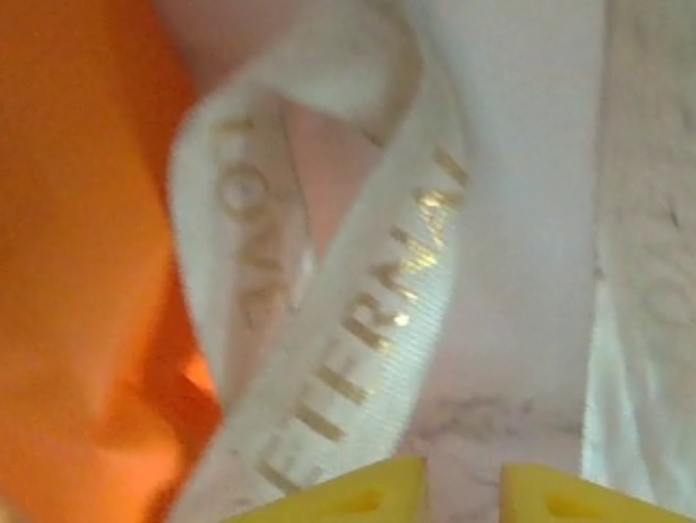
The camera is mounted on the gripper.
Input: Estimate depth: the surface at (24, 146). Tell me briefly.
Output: Somewhere near 12.5cm.
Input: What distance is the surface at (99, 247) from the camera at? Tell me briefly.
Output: 13.5cm or so.
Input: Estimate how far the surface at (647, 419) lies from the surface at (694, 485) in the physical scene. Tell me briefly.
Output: Around 1.6cm.
